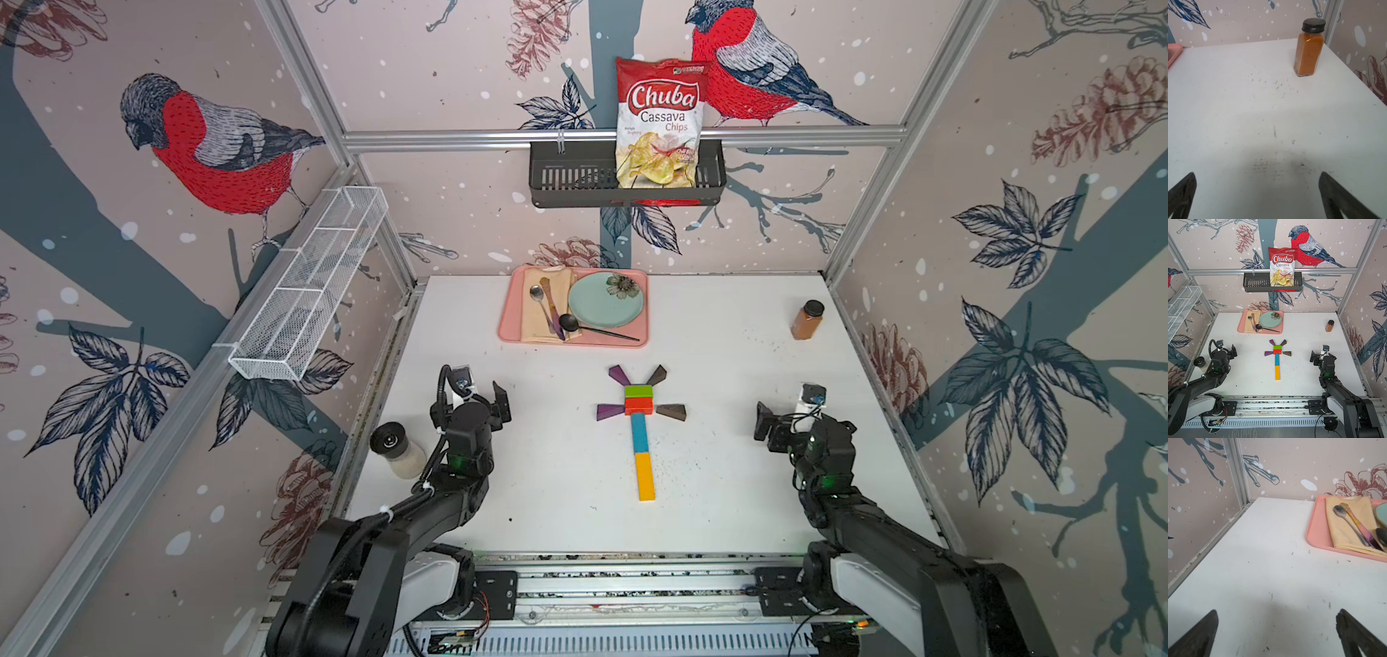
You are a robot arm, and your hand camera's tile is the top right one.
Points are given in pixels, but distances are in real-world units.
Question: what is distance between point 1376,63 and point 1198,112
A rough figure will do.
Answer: About 436 millimeters.

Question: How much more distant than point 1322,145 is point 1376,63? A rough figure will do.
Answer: About 146 millimeters.

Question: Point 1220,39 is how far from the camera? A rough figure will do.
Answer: About 441 millimeters.

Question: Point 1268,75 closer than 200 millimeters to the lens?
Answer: Nope.

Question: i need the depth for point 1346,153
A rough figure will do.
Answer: About 202 millimeters.

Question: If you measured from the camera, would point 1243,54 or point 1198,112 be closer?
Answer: Point 1198,112.

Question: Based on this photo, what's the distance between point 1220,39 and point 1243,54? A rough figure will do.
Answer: About 147 millimeters.

